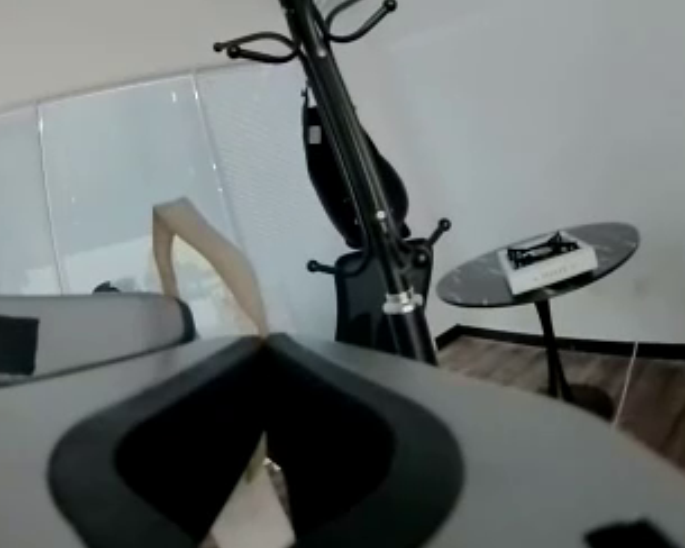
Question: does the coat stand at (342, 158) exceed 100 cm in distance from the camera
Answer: no

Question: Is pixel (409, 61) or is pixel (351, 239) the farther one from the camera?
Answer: Pixel (409, 61) is further.

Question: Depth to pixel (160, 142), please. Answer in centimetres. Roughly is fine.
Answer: Maybe 176 cm.

